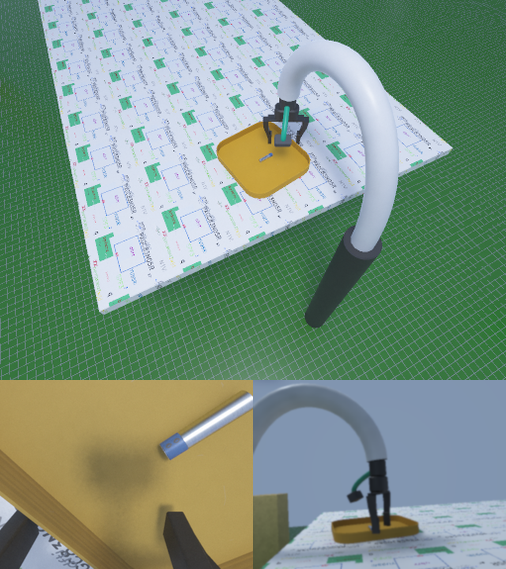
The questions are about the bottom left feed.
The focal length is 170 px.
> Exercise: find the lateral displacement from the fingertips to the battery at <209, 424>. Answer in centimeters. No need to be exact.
5 centimeters right
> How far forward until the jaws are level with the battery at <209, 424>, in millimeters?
6 millimeters
